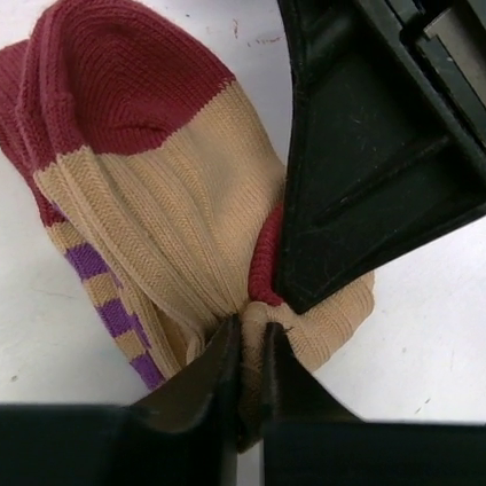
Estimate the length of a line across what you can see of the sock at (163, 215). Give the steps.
Actual size ≈ 8.1 cm
Edge pixels: (79, 273), (269, 143)
Size in the image = √((269 - 79)² + (273 - 143)²) = 230 px
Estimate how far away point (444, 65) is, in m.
0.11
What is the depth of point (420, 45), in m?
0.10
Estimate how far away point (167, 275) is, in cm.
13.8
